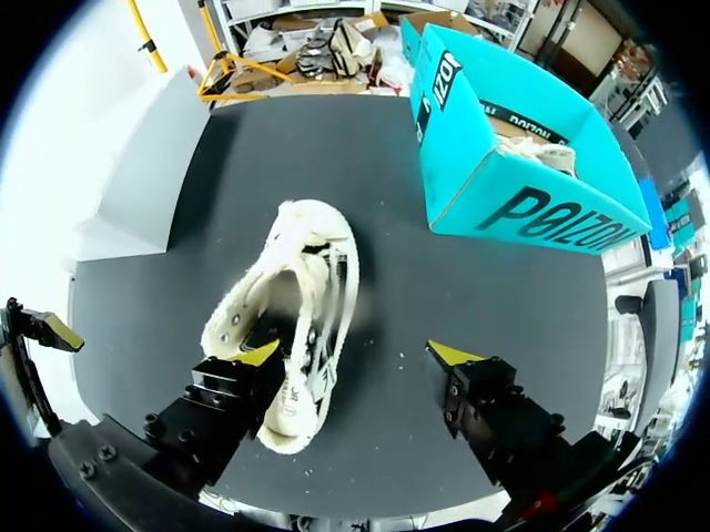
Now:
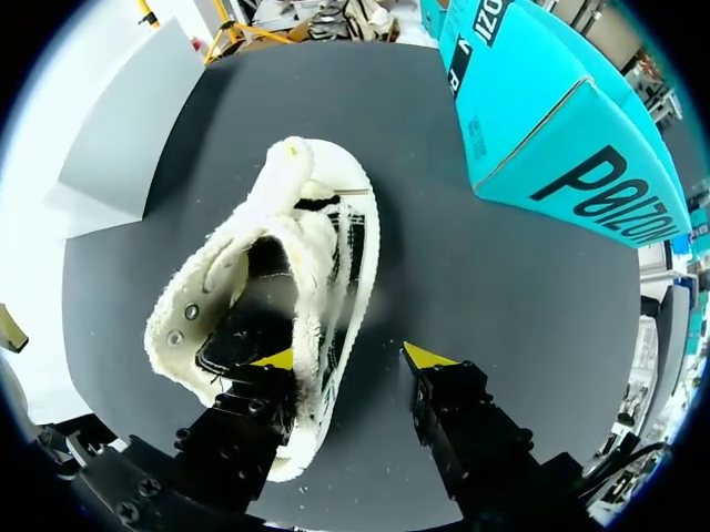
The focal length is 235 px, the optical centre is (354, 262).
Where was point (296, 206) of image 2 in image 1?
[303, 251]
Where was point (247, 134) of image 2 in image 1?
[255, 186]
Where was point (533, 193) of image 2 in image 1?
[476, 225]
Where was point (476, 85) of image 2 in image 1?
[432, 143]
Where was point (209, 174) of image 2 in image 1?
[225, 218]
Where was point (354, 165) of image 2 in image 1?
[339, 218]
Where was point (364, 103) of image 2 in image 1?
[346, 160]
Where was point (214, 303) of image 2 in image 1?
[249, 314]
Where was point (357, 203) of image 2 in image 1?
[341, 247]
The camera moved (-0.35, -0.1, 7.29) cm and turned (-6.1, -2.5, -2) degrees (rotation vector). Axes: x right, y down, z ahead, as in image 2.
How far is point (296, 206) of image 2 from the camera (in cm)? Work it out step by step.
Match in image 1: (303, 251)
Lens distortion: small
Without the rotation = (303, 251) rotated by (6.1, 2.5, 2) degrees = (314, 224)
Parallax in x = 314 - 296 = 18 px
Pixels from centre = 314 - 354 = -40 px
Depth = (focal length × move right - pixels from centre × move ahead) / parallax = (235 × (-0.35) - (-40) × 7.29) / 18 = (-82.25 - (-291.6)) / 18 = 209.35 / 18 = 11.6 cm
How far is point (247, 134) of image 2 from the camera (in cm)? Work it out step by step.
Match in image 1: (255, 186)
Lens distortion: too large to triangulate
Depth ≈ 20.6 cm
